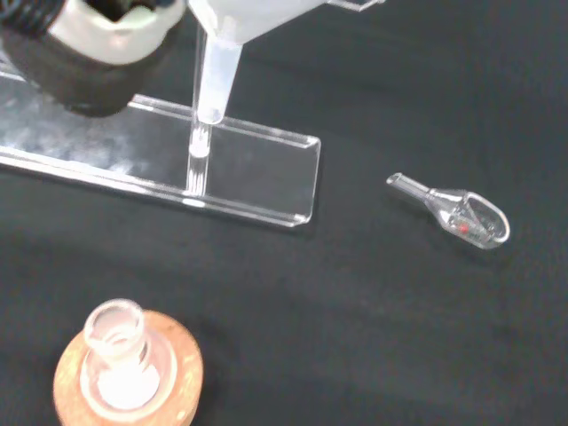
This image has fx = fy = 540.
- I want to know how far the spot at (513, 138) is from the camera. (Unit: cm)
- Estimated at 54.5 centimeters.
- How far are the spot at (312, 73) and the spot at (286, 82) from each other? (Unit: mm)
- My estimate is 36 millimeters.
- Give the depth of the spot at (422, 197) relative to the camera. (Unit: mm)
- I'd estimate 455 millimeters.
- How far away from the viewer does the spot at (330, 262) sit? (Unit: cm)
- I'd estimate 40.7 centimeters.
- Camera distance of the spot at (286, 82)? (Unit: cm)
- About 52.9 centimeters from the camera.
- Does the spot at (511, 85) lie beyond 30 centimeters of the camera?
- yes
